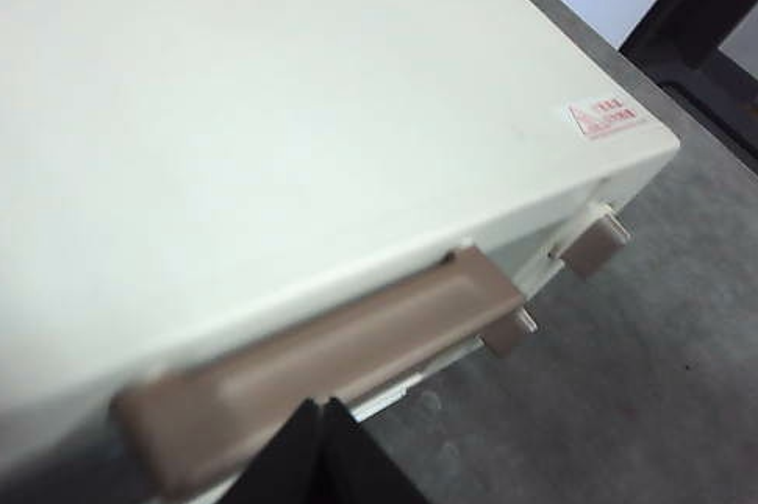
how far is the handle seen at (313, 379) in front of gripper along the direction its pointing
5.5 centimetres
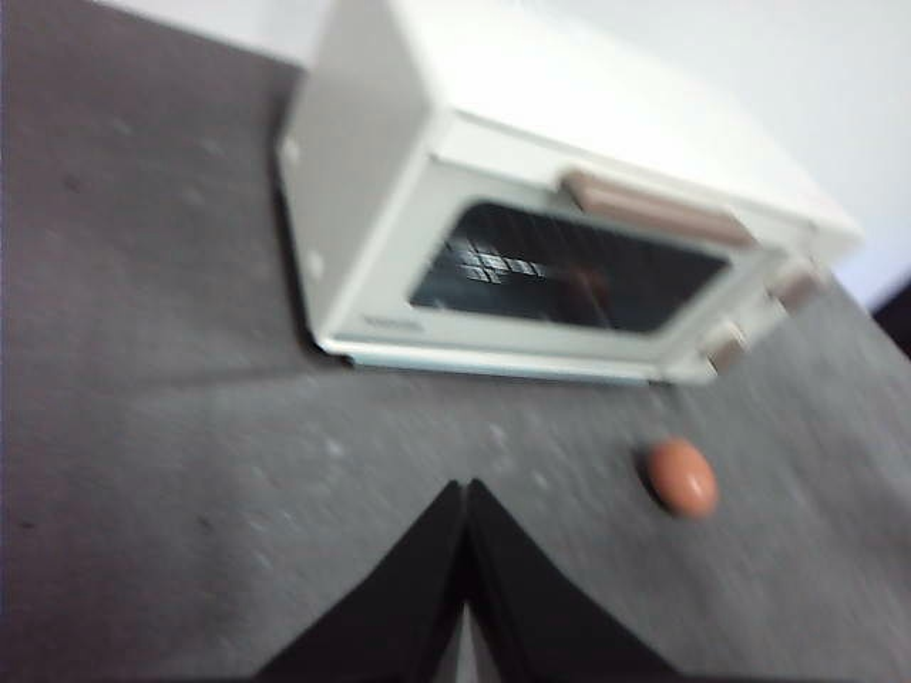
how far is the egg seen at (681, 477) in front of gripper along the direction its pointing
30.8 centimetres
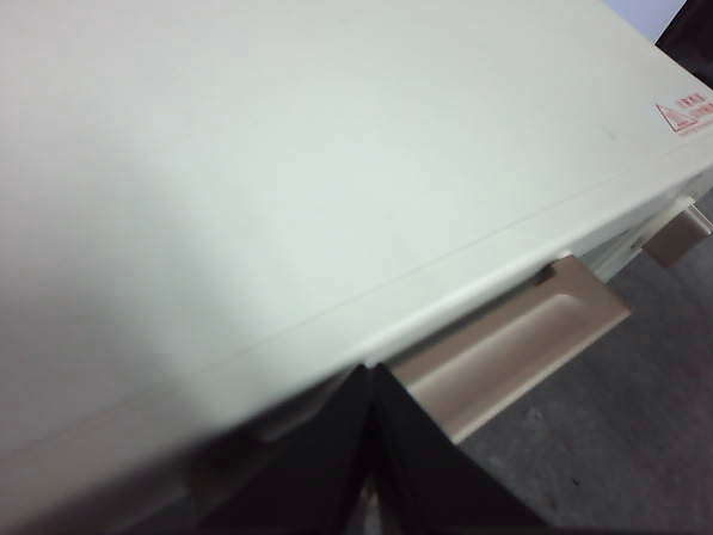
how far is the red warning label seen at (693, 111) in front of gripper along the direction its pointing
13.4 centimetres
